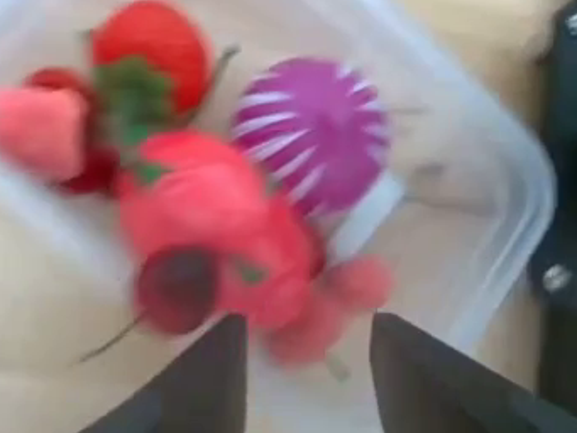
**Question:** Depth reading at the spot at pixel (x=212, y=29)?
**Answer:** approximately 21.9 cm

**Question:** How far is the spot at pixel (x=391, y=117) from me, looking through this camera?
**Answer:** approximately 23.4 cm

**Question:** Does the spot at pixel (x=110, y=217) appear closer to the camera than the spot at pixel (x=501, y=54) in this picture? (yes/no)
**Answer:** yes

